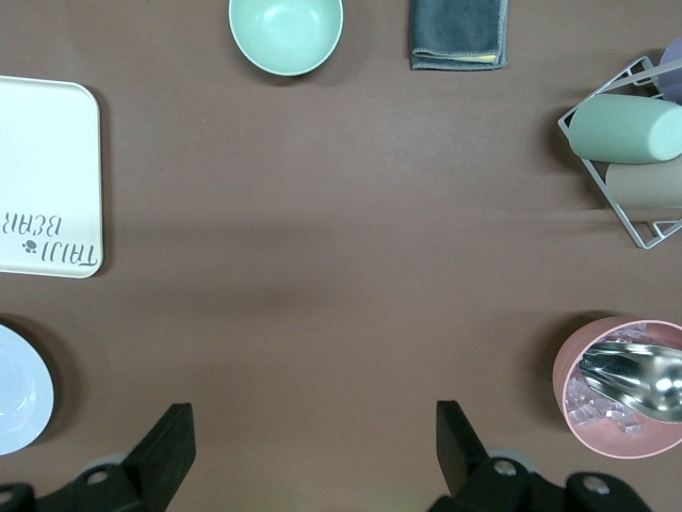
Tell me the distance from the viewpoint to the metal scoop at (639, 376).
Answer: Roughly 55.6 cm.
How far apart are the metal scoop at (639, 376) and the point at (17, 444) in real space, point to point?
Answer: Roughly 89.7 cm.
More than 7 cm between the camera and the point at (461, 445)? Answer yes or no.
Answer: Yes.
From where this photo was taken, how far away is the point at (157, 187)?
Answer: 57.1 cm from the camera.
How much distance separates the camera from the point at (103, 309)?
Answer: Maybe 60.6 cm.
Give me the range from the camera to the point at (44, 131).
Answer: I'd estimate 55.6 cm.
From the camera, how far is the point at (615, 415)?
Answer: Approximately 58.9 cm.
